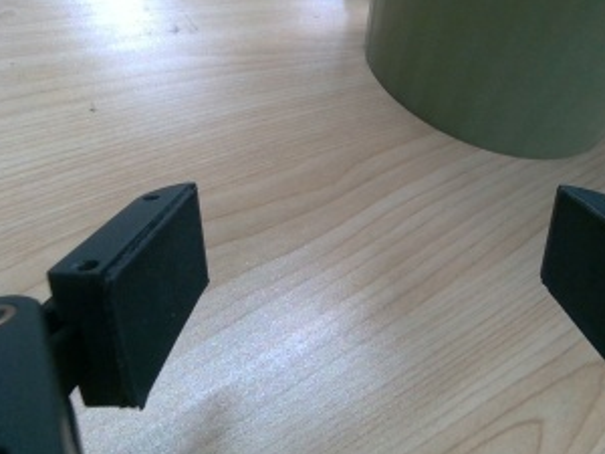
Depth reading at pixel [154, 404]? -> 13.6 cm from the camera.
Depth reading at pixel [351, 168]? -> 20.5 cm from the camera.
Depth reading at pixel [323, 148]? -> 21.1 cm from the camera.
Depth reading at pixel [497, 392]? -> 14.6 cm from the camera.
